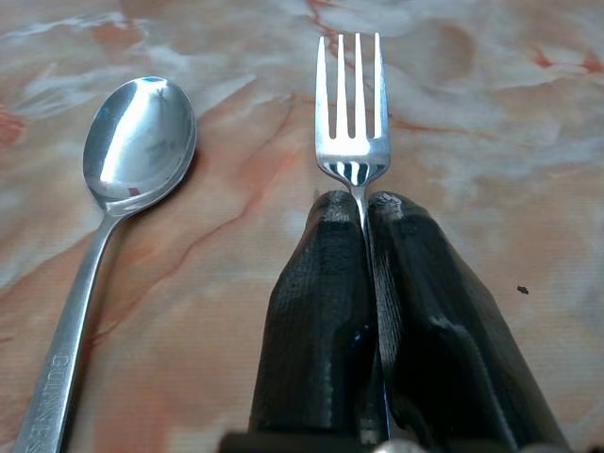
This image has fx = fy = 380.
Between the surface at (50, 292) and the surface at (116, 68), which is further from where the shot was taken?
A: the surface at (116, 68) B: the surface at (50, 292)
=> A
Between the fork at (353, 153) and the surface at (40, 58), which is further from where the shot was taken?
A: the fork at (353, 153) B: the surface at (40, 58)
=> B
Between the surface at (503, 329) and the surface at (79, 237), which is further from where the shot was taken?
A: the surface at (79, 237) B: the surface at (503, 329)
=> A
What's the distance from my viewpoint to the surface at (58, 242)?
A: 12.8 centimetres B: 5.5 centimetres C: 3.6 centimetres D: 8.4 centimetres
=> A
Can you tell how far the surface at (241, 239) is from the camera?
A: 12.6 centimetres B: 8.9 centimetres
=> A
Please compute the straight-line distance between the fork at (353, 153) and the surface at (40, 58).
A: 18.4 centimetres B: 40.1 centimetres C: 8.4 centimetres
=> A
